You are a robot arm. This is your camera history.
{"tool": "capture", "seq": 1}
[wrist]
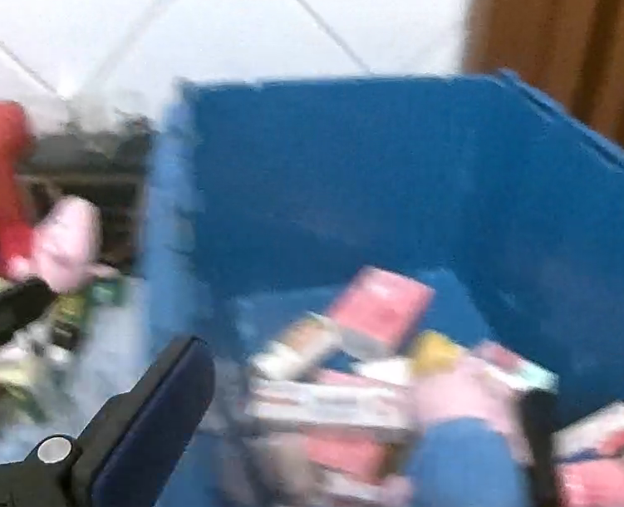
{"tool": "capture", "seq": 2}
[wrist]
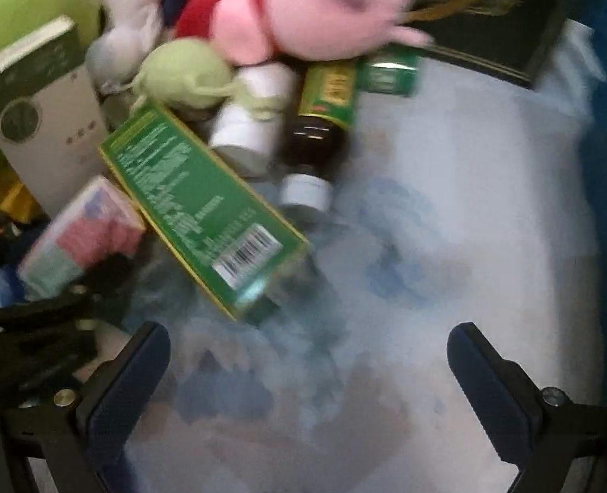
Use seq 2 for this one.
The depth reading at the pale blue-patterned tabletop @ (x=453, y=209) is 21.2 centimeters.
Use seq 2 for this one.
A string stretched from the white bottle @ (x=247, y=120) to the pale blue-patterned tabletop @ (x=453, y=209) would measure 14.8 centimeters.
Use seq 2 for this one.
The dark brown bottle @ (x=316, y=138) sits 19.2 centimeters from the camera.
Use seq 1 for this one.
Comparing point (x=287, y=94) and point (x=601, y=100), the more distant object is point (x=601, y=100).
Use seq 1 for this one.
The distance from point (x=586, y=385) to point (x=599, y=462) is 10.3 centimeters.
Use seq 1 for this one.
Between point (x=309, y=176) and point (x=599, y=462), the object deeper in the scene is point (x=309, y=176).
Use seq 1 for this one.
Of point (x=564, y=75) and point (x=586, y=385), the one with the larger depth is point (x=564, y=75).
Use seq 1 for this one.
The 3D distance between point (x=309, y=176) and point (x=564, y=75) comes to 54.9 centimeters.
